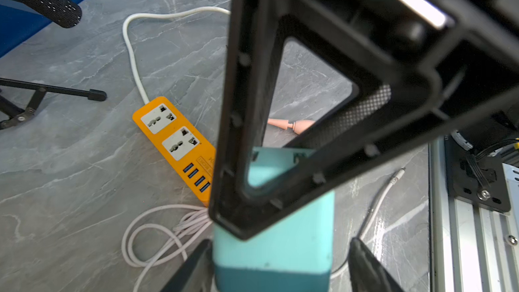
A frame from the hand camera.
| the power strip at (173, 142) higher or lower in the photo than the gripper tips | higher |
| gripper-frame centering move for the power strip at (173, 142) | left: 0.14 m, down: 0.06 m |
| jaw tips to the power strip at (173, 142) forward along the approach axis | 0.18 m |
